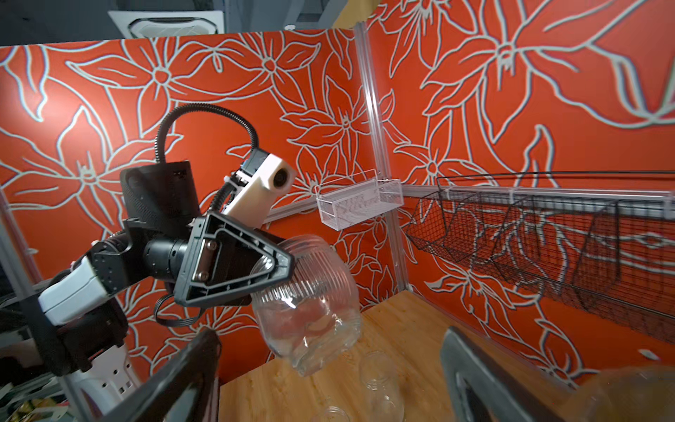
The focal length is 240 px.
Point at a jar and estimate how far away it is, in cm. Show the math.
Position in the image: (308, 315)
Edge pixels: (262, 333), (349, 271)
Span in pixels = √((349 − 262)² + (333 − 271)²) = 107 px
Actual span ≈ 7.8 cm
Depth = focal length × actual span / span in pixels = 240 × 7.8 / 107 = 17.5 cm
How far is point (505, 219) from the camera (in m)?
0.539
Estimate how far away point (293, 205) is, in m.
0.789
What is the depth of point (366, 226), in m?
0.924
